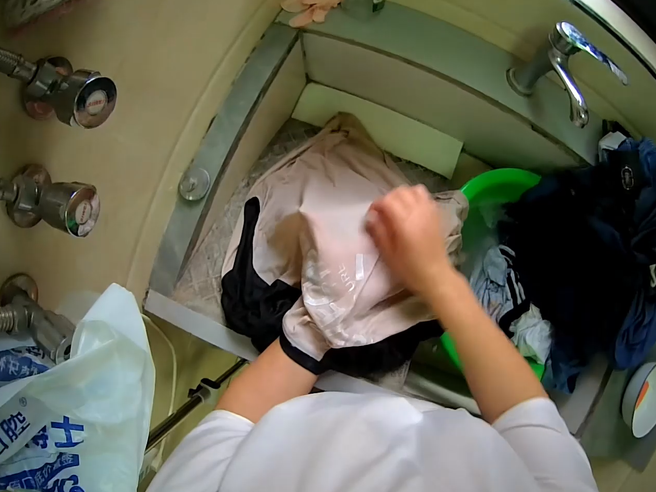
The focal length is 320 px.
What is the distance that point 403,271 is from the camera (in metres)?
0.353

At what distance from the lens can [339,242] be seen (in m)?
0.356

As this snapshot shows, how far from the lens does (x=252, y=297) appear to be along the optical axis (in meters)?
0.400

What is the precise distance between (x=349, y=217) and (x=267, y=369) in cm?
19.8

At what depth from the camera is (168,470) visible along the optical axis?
7.31 inches

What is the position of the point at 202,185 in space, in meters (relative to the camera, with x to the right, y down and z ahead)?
(-0.169, -0.084, 0.403)

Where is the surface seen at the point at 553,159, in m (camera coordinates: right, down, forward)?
(0.450, -0.186, 0.506)

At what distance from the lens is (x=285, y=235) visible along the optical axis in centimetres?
41.7

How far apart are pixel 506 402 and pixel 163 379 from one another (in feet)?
1.853

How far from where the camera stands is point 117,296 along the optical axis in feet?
0.617

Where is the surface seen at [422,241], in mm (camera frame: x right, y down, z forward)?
(101, -5, 332)

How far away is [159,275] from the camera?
39.5cm

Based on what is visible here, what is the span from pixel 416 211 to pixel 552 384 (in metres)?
0.444

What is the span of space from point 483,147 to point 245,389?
607mm

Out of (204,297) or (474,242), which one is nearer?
(204,297)

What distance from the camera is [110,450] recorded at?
0.162m

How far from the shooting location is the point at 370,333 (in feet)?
1.155

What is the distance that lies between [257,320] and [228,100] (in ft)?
1.009

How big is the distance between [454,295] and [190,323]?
0.335 meters
